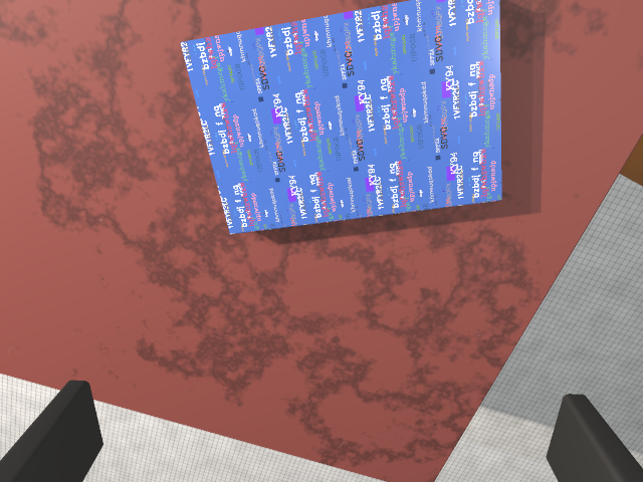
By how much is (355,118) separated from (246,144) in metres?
0.082

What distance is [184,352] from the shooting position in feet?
1.543

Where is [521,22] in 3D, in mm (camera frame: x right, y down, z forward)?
(140, -153, 331)

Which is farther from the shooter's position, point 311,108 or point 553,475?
point 553,475

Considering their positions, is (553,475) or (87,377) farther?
(553,475)

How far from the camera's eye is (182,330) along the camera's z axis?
459 millimetres

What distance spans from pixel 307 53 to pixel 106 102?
169 mm

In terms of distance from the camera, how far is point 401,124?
33.8cm

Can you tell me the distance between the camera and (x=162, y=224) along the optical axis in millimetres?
414

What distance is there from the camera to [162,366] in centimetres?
47.9

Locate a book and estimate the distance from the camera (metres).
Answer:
(353,112), 0.337 metres

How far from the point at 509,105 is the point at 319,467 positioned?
4.408 feet

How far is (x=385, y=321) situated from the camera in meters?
0.440

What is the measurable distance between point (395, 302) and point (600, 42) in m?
0.254

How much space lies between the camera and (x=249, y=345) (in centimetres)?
46.1

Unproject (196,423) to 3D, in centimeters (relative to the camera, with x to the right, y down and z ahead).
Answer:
(-13.4, 19.6, 50.8)

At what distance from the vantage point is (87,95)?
373mm
